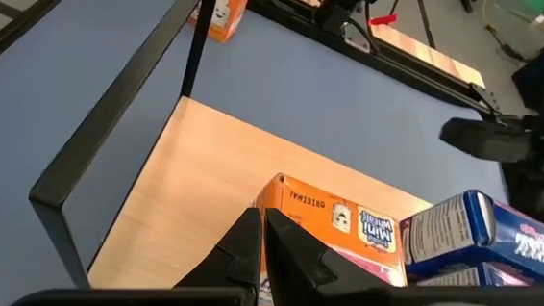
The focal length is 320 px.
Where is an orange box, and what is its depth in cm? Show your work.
Pixel: (358, 231)
Edge pixels: (269, 183), (403, 257)
Size in the image = √((403 - 269)² + (257 - 183)²) = 153 px
Physical size ≈ 7.0 cm
Distance from the camera = focal length × physical size / size in the image = 320 × 7.0 / 153 = 14.6 cm
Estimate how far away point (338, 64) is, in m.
0.525
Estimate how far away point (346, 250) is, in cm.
13.4
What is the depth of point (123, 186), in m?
0.283
